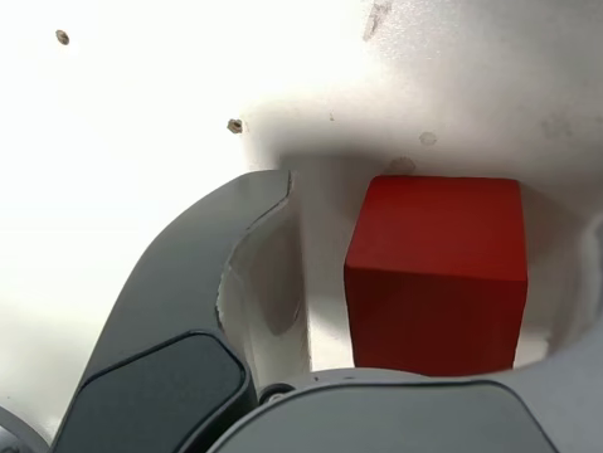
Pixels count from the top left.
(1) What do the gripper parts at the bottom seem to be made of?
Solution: They seem to be made mostly of plastic.
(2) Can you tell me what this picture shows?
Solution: A red cube sits on a pale, marked surface, with grey gripper parts around it at the left and bottom of the view.
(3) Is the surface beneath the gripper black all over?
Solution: No, it's whitish with some dark marks.
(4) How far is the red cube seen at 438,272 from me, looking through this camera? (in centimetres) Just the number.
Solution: 10.4
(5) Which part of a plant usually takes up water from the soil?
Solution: The roots
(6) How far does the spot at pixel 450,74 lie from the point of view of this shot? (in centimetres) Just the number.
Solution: 11.9
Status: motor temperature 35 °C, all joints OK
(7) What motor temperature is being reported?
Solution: The motor temperature is reported as 35 °C.
